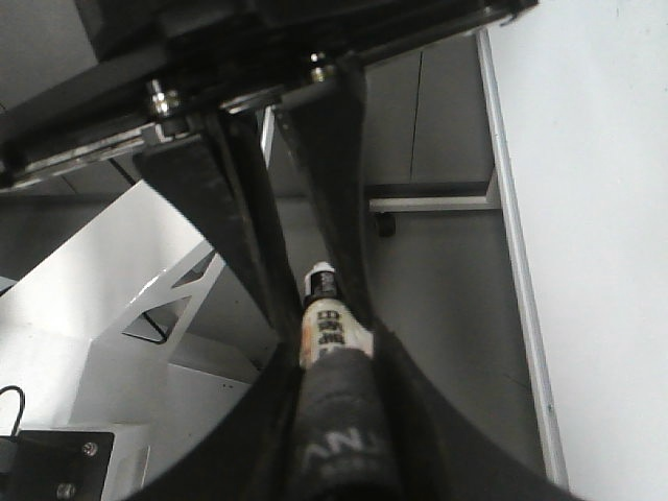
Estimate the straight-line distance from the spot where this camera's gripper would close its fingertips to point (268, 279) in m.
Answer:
0.05

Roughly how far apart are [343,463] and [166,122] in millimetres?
96

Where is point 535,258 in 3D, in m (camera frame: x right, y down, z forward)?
(0.183, 0.018, 0.460)

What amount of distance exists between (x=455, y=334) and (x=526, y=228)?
2.453ft

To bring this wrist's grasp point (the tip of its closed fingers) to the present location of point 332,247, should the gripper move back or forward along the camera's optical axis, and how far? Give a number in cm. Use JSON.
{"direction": "forward", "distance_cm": 3.5}

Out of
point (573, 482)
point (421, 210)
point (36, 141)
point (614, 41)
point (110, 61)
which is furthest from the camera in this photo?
point (421, 210)

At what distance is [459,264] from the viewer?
1.27m

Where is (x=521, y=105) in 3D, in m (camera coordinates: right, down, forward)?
(0.194, -0.135, 0.528)

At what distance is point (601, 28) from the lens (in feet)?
1.46

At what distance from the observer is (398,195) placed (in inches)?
50.63

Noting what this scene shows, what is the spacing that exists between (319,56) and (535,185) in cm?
39.9

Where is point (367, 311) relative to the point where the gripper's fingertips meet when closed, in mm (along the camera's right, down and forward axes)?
(8, -10, 38)

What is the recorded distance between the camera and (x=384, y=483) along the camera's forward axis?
6.7 cm

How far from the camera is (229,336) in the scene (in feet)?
4.09

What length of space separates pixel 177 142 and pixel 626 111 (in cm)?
39.1

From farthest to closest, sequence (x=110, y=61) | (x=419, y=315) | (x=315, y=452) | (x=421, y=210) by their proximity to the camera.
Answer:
(x=421, y=210) → (x=419, y=315) → (x=110, y=61) → (x=315, y=452)

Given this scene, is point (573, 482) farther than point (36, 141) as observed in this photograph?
Yes

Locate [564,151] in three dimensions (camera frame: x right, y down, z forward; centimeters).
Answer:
(20.6, -7.6, 45.7)

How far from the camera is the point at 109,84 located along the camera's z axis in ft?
0.41

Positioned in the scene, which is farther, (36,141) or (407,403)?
(36,141)

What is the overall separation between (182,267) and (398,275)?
2.803ft

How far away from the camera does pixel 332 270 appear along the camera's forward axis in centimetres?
17.4

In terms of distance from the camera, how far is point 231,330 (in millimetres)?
1257

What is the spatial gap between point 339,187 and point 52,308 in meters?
0.46

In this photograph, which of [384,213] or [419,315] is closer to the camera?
[419,315]

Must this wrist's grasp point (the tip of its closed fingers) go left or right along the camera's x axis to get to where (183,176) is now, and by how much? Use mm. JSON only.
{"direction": "left", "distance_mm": 43}

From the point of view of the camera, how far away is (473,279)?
1.25 meters
